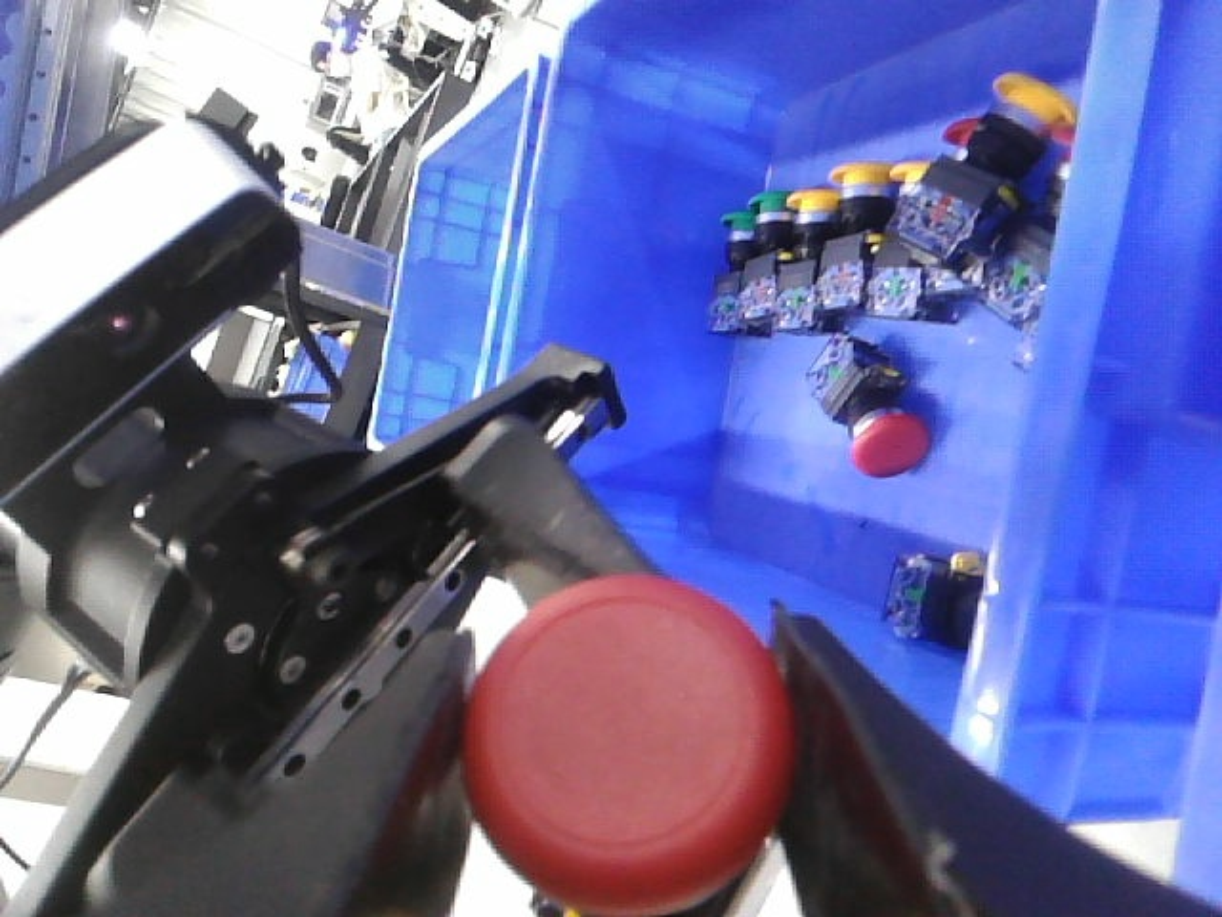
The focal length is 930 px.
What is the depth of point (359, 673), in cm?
18.6
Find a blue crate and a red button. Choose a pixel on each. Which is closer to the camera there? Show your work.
Blue crate: pixel (1075, 467), depth ≈ 19.2 cm
Red button: pixel (631, 753), depth ≈ 9.3 cm
Depths: 9.3 < 19.2
Answer: red button
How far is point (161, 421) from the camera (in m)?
0.184
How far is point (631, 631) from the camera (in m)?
0.101
